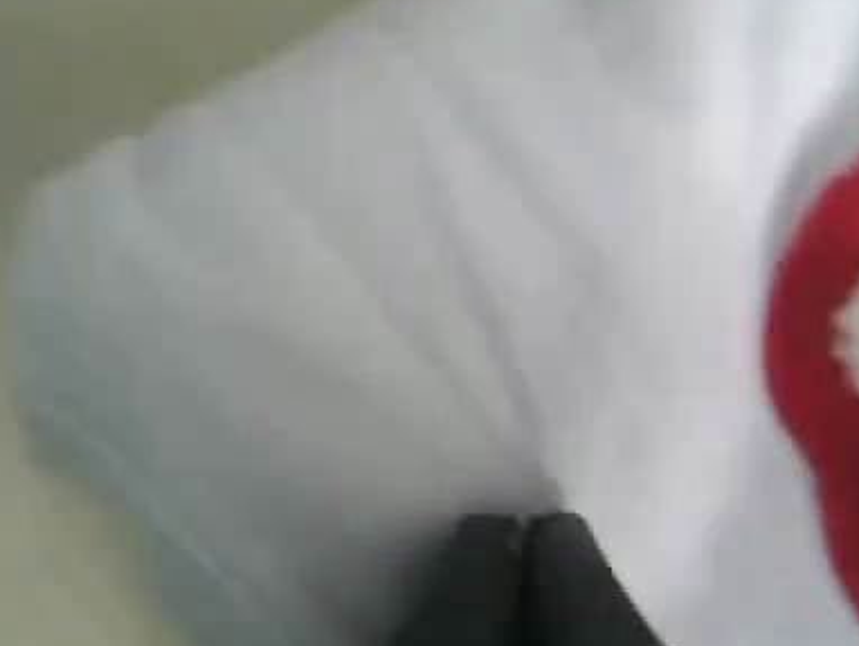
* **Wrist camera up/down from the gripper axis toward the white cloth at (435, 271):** up
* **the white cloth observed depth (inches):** 5
